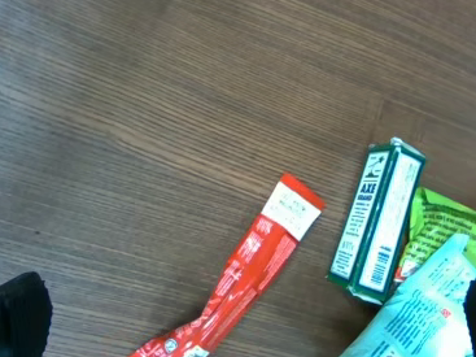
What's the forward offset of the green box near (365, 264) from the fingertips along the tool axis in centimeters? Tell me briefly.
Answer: The green box: 12.2cm.
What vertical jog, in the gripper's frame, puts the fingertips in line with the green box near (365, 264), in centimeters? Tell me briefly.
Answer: It's 9.9cm down.
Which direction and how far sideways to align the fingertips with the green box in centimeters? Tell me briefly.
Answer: From here, 6.2cm right.
